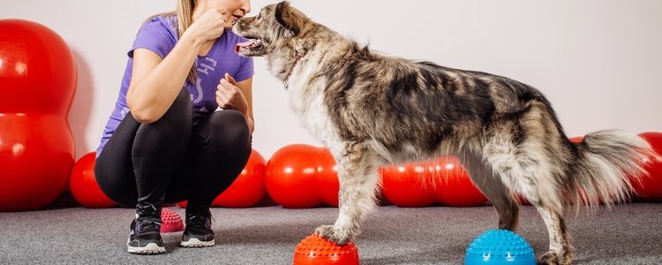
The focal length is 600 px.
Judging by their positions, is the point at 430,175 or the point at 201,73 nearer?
the point at 201,73

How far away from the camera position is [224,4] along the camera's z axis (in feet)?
8.41

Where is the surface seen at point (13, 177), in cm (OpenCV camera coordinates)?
(-219, 31, 412)

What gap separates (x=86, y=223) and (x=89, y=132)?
1577 mm

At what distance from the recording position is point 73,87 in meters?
4.60

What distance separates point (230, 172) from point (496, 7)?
286 cm

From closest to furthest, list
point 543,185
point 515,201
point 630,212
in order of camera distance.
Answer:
point 543,185 → point 515,201 → point 630,212

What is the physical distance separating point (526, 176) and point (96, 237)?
2.07 metres

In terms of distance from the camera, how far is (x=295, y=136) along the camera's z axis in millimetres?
4824

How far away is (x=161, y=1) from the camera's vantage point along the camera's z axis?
4.90 meters

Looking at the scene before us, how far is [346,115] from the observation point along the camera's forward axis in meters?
2.26

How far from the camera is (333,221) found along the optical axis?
11.8 feet

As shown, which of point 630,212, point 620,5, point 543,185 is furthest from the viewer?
point 620,5

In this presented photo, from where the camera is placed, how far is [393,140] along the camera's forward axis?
2307mm

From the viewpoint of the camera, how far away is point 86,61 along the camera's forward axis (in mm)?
4930

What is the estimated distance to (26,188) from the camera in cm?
420

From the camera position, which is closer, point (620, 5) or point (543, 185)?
point (543, 185)

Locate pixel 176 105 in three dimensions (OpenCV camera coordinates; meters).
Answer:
(-0.60, -0.10, 2.31)

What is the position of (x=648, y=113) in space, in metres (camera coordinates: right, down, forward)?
(2.40, -0.14, 4.52)

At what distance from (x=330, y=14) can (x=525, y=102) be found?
2755 millimetres

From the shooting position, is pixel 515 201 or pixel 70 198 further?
pixel 70 198

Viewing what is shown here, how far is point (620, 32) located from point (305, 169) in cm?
261

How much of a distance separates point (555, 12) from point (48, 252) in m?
3.81
